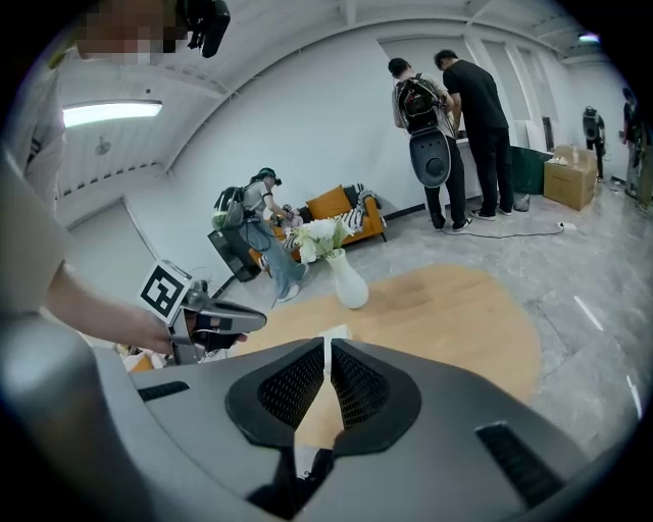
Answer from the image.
the spot at pixel x=321, y=148 compared to the vase at x=349, y=282, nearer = vase at x=349, y=282
the spot at pixel x=298, y=233 compared to the spot at pixel x=203, y=206, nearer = spot at pixel x=298, y=233
the spot at pixel x=325, y=223 compared to the spot at pixel x=336, y=207, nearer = spot at pixel x=325, y=223
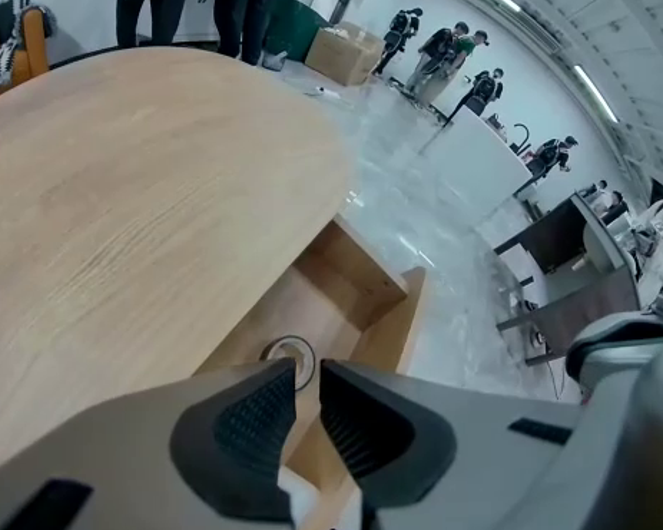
the spot at pixel x=269, y=125 compared to the spot at pixel x=447, y=225, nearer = spot at pixel x=269, y=125
the spot at pixel x=159, y=82 compared to the spot at pixel x=474, y=126, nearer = spot at pixel x=159, y=82
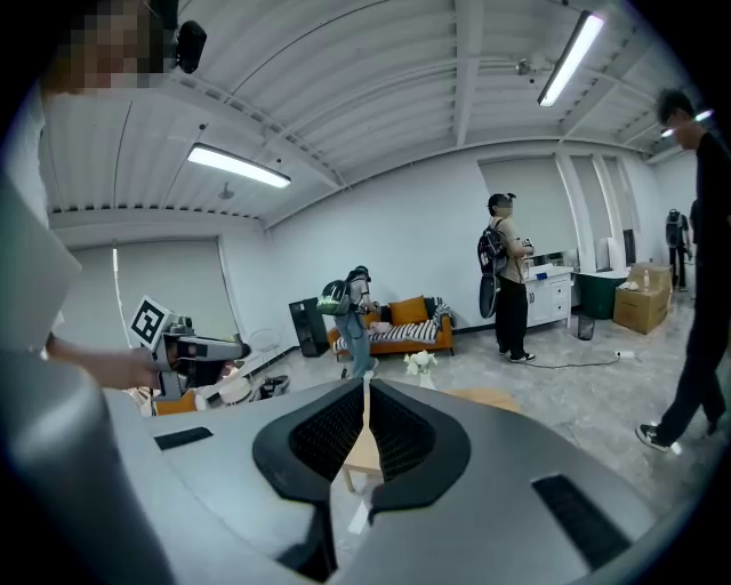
the spot at pixel x=310, y=227 compared to the table at x=491, y=399, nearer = table at x=491, y=399
the spot at pixel x=288, y=279 compared to the spot at pixel x=239, y=177, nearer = spot at pixel x=239, y=177
